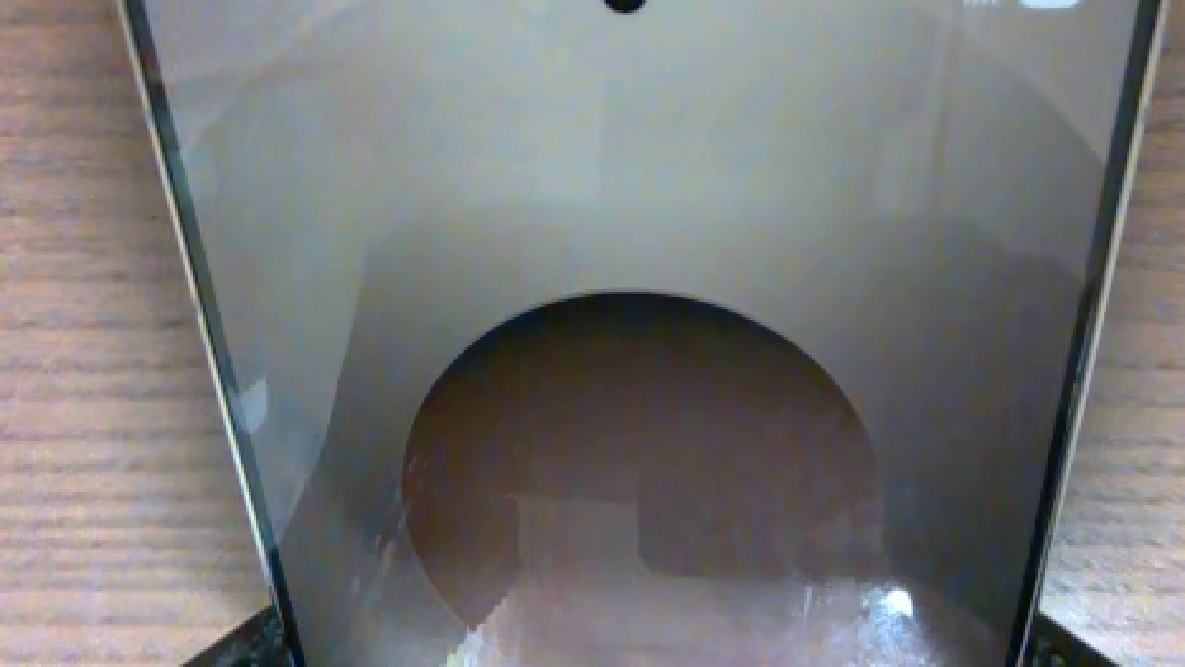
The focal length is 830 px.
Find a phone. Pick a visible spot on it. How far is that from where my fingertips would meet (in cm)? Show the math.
Where the fingertips would meet: at (667, 655), depth: about 9.5 cm
Phone: at (650, 181), depth: about 6.8 cm
Forward = object depth - fingertip depth = 6.8 - 9.5 = -2.7 cm
Right of the fingertips: about -0.1 cm
Down from the fingertips: about -4.9 cm
Distance = sqrt(forward^2 + right^2 + down^2) = sqrt((-2.7)^2 + (-0.1)^2 + (-4.9)^2) = 5.6 cm
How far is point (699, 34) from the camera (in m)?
0.06
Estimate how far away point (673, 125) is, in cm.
6.6
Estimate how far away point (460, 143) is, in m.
0.07
